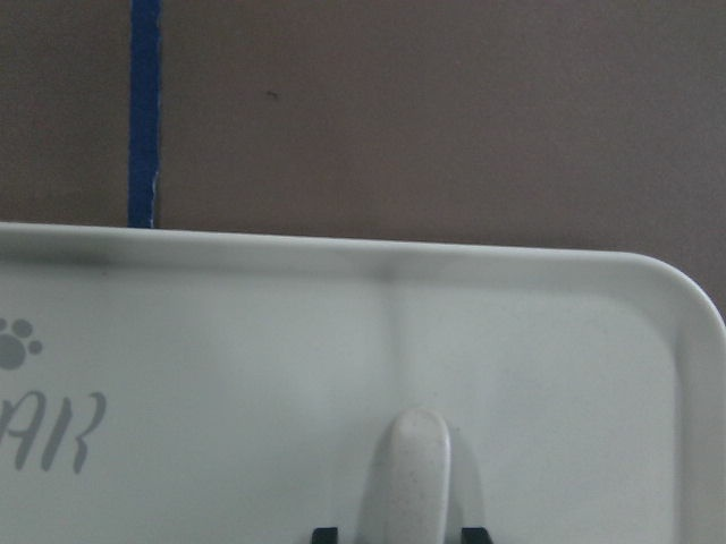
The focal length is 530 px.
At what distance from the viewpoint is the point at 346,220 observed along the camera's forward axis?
170 mm

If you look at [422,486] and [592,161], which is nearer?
[422,486]

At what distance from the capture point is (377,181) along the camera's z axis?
17.1 centimetres

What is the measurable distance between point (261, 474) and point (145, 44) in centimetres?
14.2

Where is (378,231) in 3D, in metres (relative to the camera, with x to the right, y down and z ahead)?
(0.005, -0.014, 0.170)

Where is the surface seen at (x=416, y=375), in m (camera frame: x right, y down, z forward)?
(0.016, 0.031, 0.163)

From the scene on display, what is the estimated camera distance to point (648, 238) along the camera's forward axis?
17.3cm

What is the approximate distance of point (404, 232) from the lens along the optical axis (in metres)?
0.170

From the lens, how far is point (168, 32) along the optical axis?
17.3cm

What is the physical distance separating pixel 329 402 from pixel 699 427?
0.114 metres

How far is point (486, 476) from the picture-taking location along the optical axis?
16.1 cm

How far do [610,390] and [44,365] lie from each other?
17.3cm

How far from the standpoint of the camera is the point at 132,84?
0.560 ft

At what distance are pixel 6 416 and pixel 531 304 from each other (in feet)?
0.535

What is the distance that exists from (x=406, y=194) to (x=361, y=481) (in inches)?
3.56

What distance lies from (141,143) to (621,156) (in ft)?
0.514

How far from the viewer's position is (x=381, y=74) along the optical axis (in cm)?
17.4

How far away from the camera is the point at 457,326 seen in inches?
6.50

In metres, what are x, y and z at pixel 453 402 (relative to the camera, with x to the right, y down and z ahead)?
(0.028, 0.039, 0.163)
